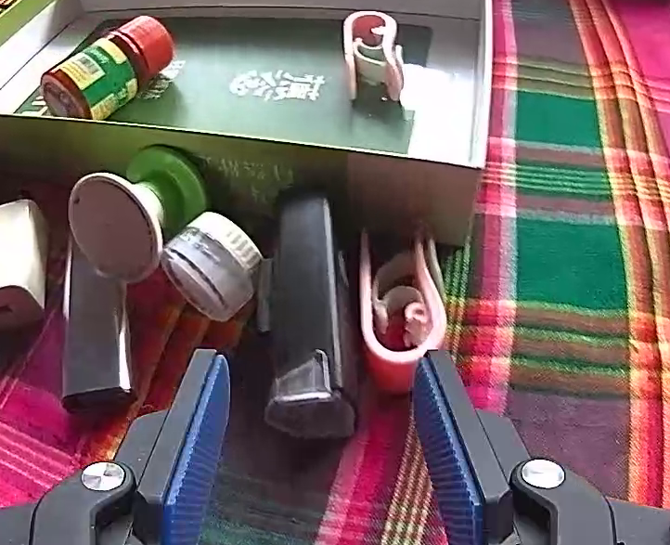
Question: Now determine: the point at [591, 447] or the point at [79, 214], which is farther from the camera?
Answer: The point at [79, 214]

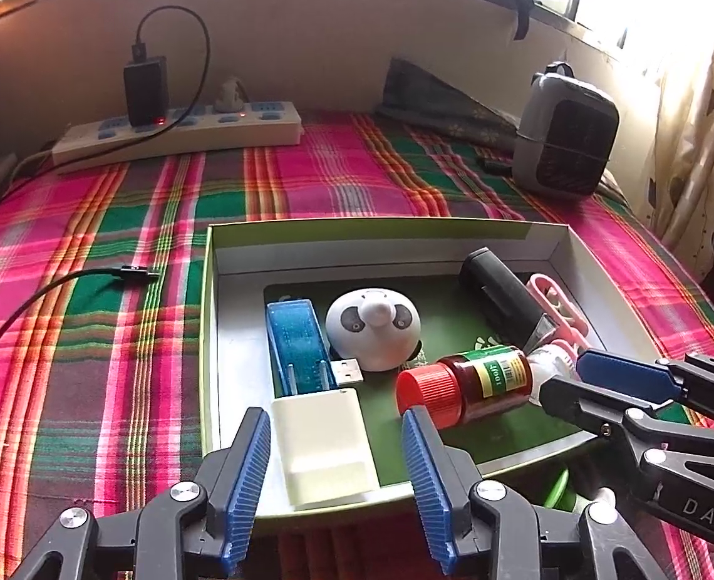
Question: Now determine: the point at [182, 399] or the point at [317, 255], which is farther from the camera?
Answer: The point at [317, 255]

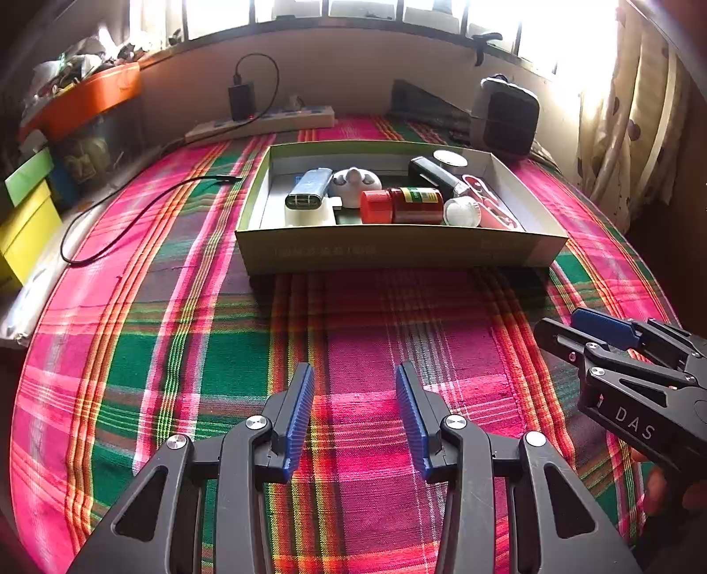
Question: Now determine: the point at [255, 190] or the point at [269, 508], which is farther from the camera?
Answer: The point at [255, 190]

